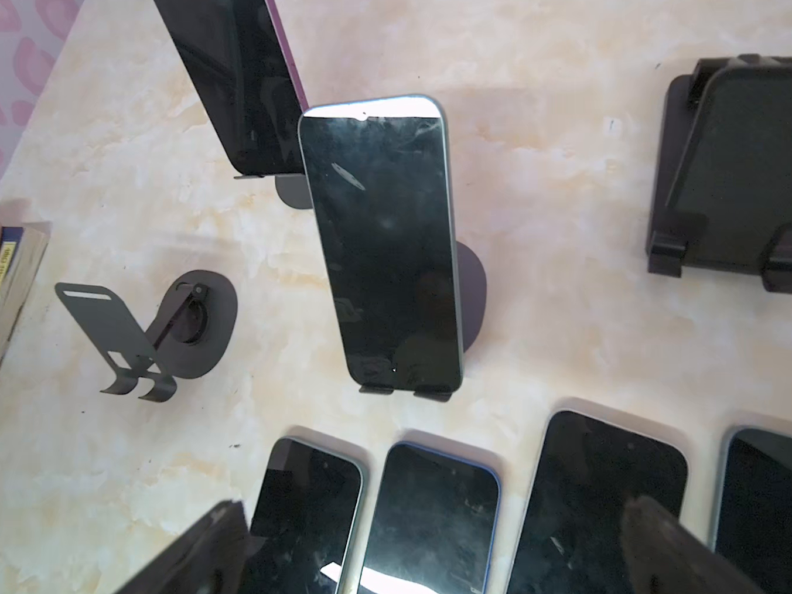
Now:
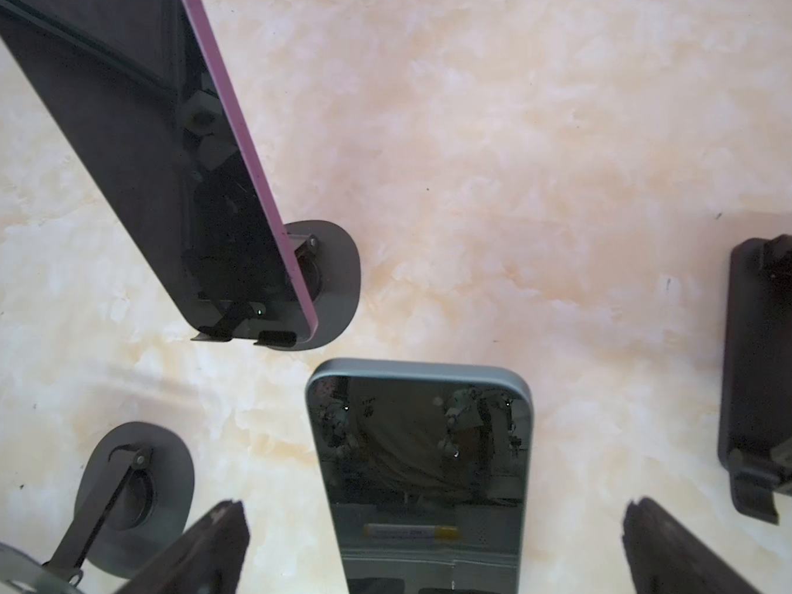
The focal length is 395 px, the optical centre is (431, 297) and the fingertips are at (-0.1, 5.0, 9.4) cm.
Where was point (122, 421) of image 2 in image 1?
[186, 271]
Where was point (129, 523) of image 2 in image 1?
[189, 337]
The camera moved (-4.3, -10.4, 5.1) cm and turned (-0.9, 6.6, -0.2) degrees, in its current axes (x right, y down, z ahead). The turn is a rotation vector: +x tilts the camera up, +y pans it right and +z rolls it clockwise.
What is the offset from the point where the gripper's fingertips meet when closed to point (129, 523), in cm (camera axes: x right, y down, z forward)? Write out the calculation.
Match in image 1: (189, 337)
Lens distortion: small
Corrected for the turn = (189, 337) rotated by (0.9, -6.6, 0.2) degrees = (122, 333)
Shift in y = 333 - 523 = -190 px
Pixels from centre = 333 - 297 = 36 px
Depth = (focal length * move down - pixels from centre * move ahead) / shift = (395 * (-10.4) - 36 * 5.1) / (-190) = (-4108 - 183.6) / (-190) = -4291.6 / (-190) = 22.6 cm
Right of the camera ~ -17.4 cm
Down from the camera ~ 12.1 cm
From the fingertips = (right, down, depth) - fingertips = (-17.4, 12.1, 22.6) - (-0.1, 5.0, 9.4) = (-17.3, 7.1, 13.2) cm
Is that point where the fingertips would close? no
